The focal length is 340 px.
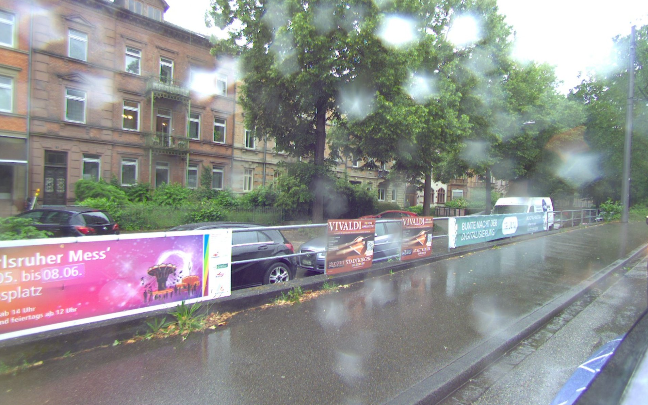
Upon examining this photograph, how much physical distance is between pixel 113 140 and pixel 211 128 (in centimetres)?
676

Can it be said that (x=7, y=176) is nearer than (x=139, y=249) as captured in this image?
No

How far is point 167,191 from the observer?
21532mm

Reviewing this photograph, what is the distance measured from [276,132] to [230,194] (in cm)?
1016

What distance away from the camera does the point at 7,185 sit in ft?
61.8

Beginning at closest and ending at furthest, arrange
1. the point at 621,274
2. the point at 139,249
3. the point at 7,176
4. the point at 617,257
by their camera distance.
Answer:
the point at 139,249 < the point at 621,274 < the point at 617,257 < the point at 7,176

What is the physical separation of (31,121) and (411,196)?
130 feet

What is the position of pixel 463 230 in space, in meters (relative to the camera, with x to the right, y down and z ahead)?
(3.42, 0.66, 8.39)

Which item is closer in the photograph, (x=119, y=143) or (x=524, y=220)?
(x=524, y=220)

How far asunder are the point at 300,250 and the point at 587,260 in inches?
265

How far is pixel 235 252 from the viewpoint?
20.2 ft

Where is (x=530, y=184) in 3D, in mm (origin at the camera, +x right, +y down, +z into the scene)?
(21931, -1874, 36227)

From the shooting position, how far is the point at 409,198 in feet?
150

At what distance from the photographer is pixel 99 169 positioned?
21136 mm

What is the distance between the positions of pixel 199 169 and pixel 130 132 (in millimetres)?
5175

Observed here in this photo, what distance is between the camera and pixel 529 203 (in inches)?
720

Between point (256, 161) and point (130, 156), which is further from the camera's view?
point (256, 161)

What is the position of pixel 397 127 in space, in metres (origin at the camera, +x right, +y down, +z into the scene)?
(2.51, -2.46, 11.59)

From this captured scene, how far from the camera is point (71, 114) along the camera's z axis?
67.3 feet

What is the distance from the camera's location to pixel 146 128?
75.1 ft

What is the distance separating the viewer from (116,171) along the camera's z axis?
21767 millimetres

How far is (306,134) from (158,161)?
13.6 meters

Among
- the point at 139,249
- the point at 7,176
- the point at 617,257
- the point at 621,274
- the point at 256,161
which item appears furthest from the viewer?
the point at 256,161
